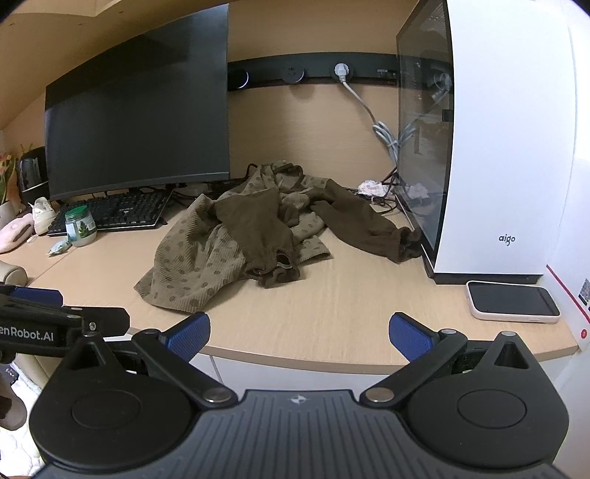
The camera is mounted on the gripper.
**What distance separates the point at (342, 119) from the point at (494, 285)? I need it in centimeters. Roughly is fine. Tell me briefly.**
Estimated: 50 cm.

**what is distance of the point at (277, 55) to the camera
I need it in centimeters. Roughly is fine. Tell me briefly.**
Looks like 56 cm.

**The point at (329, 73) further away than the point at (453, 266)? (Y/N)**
Y

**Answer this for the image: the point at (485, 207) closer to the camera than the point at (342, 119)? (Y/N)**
Y

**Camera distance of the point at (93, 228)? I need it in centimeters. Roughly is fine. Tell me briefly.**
It's about 52 cm away.

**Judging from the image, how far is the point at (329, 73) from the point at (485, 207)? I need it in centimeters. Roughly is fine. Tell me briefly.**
Estimated: 49 cm.

